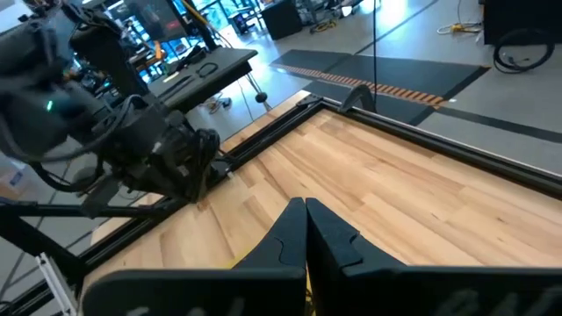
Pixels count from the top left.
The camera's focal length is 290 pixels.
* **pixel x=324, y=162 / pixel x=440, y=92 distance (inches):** 77.3
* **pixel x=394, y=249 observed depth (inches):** 15.8
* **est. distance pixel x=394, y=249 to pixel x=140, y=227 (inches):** 23.2
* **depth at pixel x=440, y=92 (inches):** 84.1
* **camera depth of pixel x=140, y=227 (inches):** 27.5
